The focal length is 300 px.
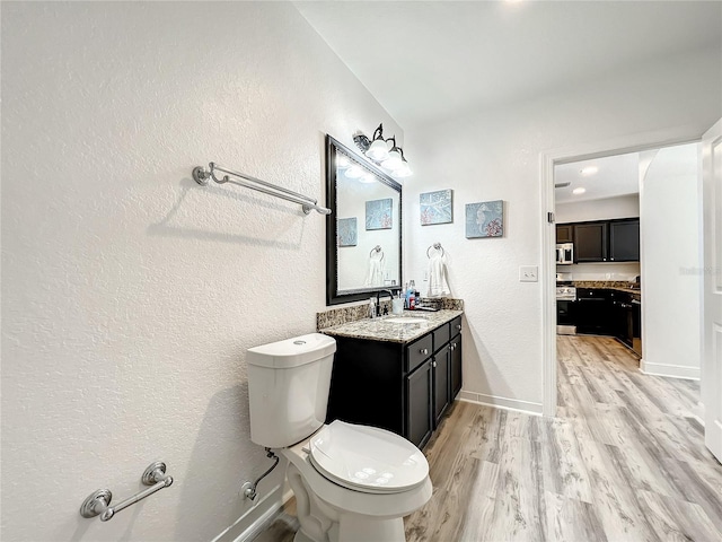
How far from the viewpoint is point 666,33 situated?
5.56 ft

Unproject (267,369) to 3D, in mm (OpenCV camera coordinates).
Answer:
(-342, 363, 1105)

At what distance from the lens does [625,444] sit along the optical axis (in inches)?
72.3

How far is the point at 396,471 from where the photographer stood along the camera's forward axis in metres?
1.00

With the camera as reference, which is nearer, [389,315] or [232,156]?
[232,156]

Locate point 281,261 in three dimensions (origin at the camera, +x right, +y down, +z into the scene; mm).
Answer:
(-378, -46, 1429)

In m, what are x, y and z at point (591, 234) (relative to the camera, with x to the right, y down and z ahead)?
(3.96, -0.63, 5.16)

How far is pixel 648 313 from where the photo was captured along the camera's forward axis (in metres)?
3.11

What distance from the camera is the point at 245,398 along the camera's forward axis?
1247 mm

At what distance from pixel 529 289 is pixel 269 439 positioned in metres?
2.03

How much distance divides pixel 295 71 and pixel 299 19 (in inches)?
11.4

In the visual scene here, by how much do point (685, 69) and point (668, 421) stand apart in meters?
2.32

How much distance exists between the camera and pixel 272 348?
3.86ft

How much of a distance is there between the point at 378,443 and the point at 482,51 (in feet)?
7.18

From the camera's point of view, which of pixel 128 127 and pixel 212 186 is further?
pixel 212 186

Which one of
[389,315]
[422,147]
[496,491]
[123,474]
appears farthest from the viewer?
[422,147]

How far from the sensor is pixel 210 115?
1117 mm

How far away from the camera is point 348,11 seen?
1545 millimetres

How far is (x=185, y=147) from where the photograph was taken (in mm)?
1035

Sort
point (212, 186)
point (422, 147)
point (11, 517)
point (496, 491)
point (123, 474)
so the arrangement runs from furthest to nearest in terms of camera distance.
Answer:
1. point (422, 147)
2. point (496, 491)
3. point (212, 186)
4. point (123, 474)
5. point (11, 517)

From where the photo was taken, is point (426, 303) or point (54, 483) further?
point (426, 303)

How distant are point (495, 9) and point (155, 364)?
2173 mm

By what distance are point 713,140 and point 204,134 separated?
2.63 meters
